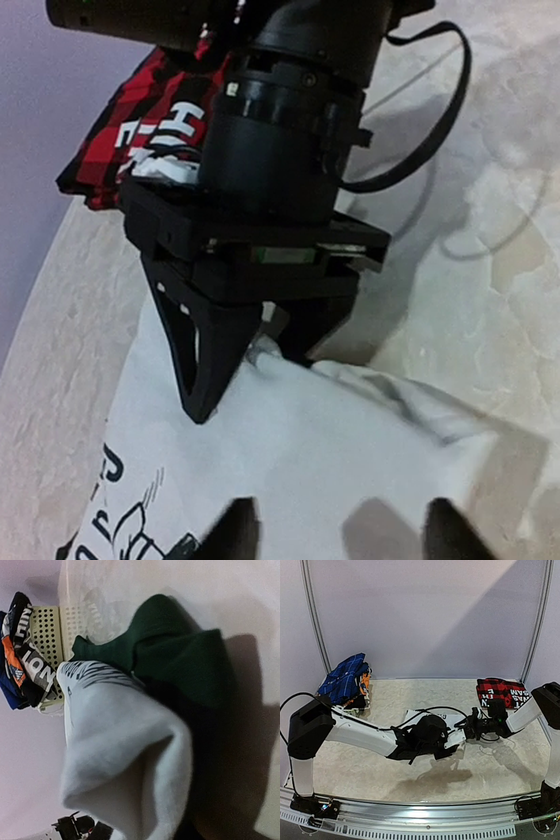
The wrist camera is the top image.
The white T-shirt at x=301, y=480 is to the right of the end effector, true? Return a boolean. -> false
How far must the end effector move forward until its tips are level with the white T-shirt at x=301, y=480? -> 4.8 cm
